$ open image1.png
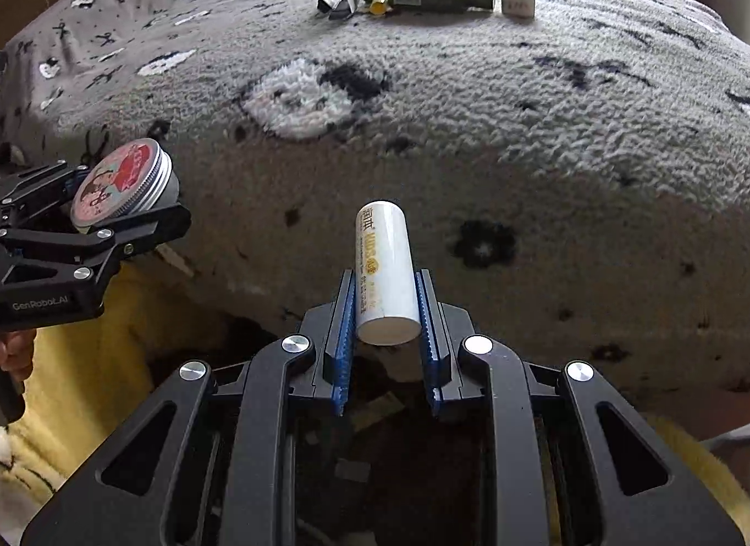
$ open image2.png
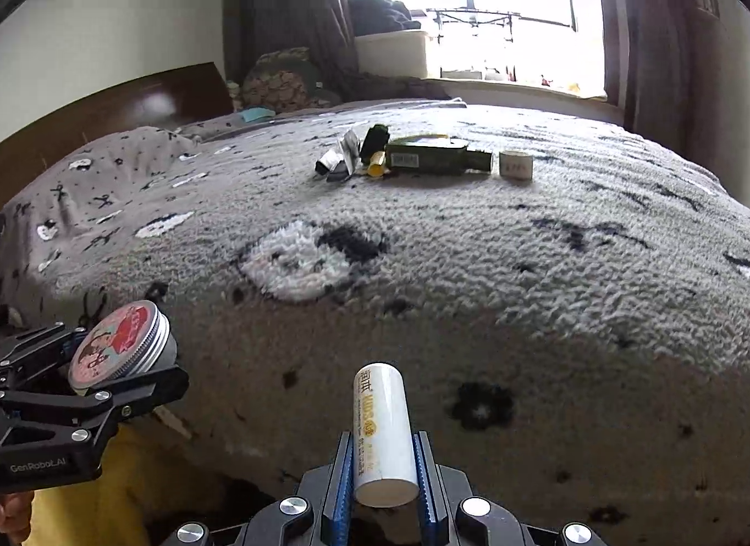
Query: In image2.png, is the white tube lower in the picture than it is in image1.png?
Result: yes
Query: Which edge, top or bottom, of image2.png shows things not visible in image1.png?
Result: top
